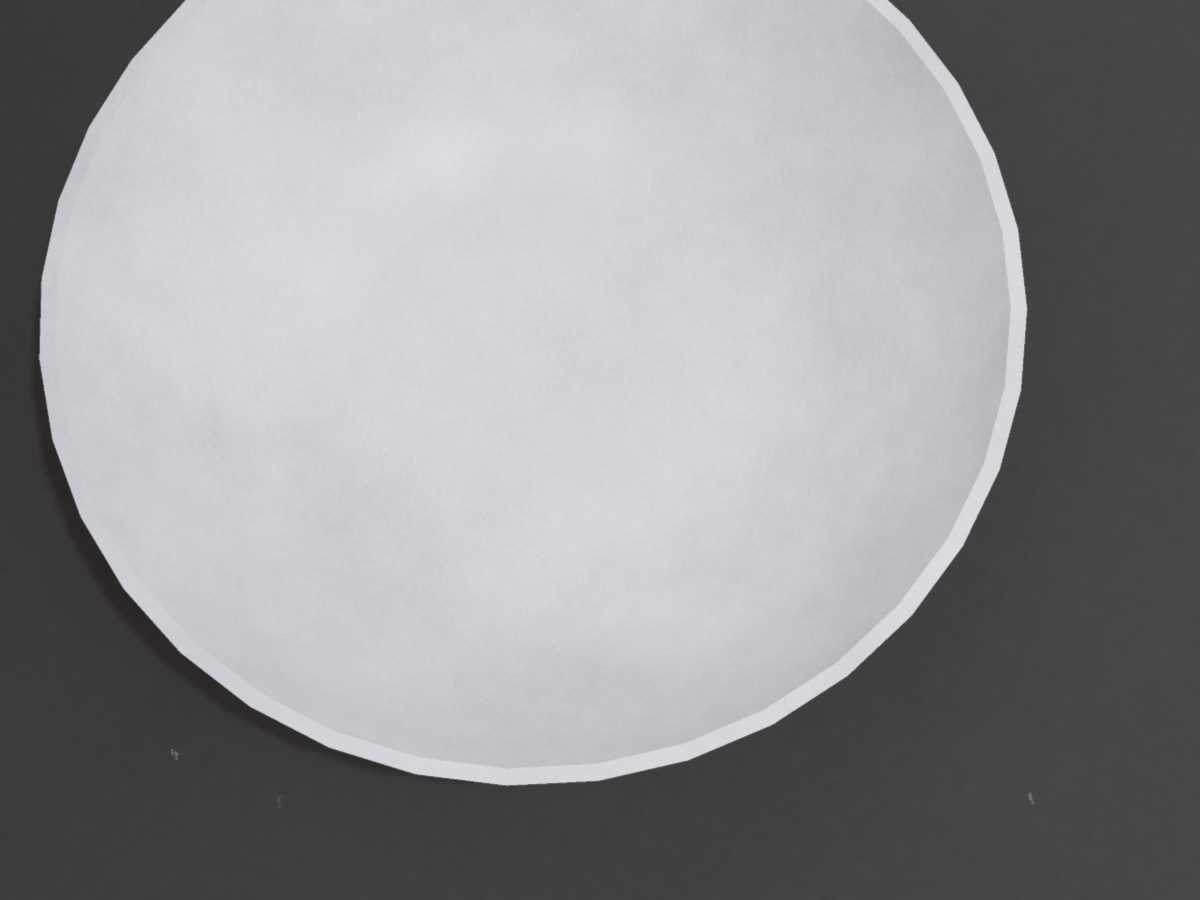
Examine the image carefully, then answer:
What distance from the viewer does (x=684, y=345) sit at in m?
0.472

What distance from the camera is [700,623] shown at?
1.455 ft

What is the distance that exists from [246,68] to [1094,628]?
205 mm

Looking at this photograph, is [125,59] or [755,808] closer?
[755,808]

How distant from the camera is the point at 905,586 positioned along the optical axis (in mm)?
415

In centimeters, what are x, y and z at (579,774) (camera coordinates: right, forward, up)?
(-0.4, 40.4, -5.7)

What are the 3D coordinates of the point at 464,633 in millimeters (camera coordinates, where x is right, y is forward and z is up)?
(-27, 448, -36)

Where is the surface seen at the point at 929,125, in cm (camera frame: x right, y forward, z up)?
(6.5, 44.9, 6.4)

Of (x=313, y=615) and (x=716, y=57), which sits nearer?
(x=313, y=615)

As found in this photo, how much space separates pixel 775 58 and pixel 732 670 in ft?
0.422

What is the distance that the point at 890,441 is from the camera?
1.466 feet

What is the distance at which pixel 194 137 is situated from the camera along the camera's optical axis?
460mm

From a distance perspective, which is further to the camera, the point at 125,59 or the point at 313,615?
the point at 125,59

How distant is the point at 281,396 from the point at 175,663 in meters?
0.058

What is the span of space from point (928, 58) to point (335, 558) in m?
0.153

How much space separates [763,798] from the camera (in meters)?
0.447

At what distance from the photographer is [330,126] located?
476 millimetres

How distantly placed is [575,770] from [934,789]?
3.26 inches

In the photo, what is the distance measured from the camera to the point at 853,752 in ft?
1.475

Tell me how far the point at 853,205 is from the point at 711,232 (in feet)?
0.104

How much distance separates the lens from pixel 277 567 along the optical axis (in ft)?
1.461
